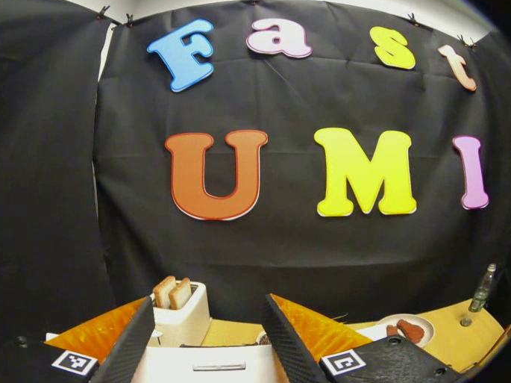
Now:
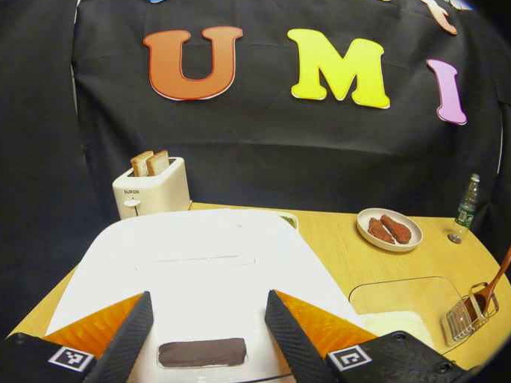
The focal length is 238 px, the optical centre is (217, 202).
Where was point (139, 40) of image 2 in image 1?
[161, 141]
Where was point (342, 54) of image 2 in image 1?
[369, 155]
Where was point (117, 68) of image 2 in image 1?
[139, 173]
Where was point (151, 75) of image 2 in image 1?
[174, 188]
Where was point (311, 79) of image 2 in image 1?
[338, 192]
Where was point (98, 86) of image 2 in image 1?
[120, 194]
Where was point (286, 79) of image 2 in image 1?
[312, 194]
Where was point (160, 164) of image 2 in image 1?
[182, 296]
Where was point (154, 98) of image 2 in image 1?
[177, 215]
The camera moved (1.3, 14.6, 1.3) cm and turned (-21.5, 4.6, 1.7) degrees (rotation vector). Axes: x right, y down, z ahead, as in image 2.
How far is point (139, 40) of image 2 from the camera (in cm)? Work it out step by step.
In image 1: (161, 141)
Lens distortion: too large to triangulate
Estimated depth: about 58.1 cm
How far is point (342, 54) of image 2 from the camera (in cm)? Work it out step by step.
In image 1: (369, 155)
Lens distortion: too large to triangulate
Estimated depth: about 52.2 cm
